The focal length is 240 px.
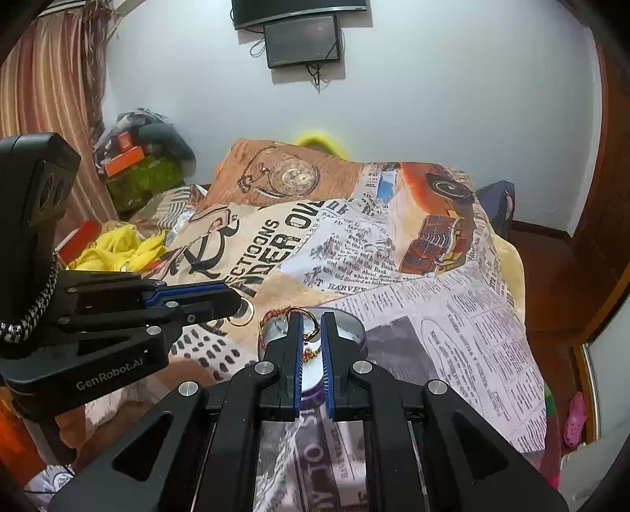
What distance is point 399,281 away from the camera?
29.4 centimetres

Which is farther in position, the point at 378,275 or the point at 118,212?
the point at 118,212

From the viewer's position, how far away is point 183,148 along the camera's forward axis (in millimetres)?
1417

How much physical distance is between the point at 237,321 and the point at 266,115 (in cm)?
137.9

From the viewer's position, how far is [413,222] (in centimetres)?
45.7

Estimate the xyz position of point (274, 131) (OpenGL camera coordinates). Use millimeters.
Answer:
(-196, 782, -1319)

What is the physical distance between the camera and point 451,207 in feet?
1.62

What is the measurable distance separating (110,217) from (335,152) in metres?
1.66

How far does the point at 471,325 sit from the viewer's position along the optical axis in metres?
0.22

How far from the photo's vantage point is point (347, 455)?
0.14 metres

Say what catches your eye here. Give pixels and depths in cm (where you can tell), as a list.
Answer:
- small round white dish [351, 328]: 21.6 cm
- dark screen [301, 41]
- thin gold hoop [243, 314]
- red thread bracelet [271, 315]
- orange box [124, 160]: 110.1 cm

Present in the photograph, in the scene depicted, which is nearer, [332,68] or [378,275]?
[378,275]

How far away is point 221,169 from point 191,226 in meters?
0.21

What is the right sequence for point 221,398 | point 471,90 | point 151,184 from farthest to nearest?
1. point 151,184
2. point 471,90
3. point 221,398

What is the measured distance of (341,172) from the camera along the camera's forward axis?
0.69 meters

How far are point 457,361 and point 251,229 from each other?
33.7 cm

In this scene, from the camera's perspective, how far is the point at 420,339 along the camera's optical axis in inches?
8.64

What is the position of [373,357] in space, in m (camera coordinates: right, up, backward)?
(0.065, -0.093, -0.215)
